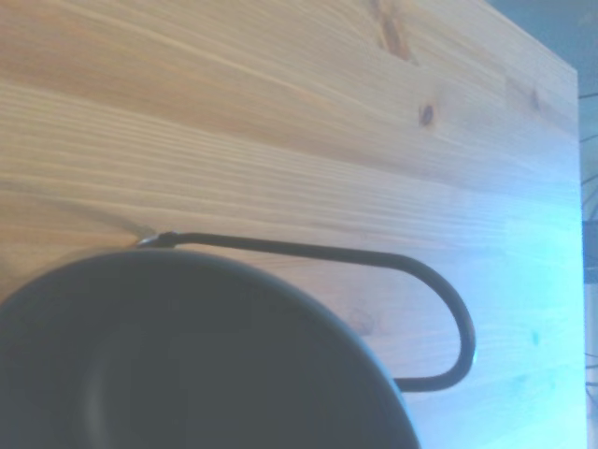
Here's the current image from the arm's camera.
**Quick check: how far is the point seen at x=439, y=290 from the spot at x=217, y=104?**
15.9 cm.

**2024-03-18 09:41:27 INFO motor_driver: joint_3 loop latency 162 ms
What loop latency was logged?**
The logged loop latency was 162 ms.

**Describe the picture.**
A dark, round vessel with a looped wire handle sits on a pale wooden surface with visible knots, with bluish light on the right.

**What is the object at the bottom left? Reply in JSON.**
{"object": "dark round pan or bowl with a wire loop handle"}

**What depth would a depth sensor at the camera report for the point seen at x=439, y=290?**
16.4 cm.

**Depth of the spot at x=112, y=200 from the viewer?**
23.6 cm.

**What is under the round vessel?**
A wooden surface is under it.

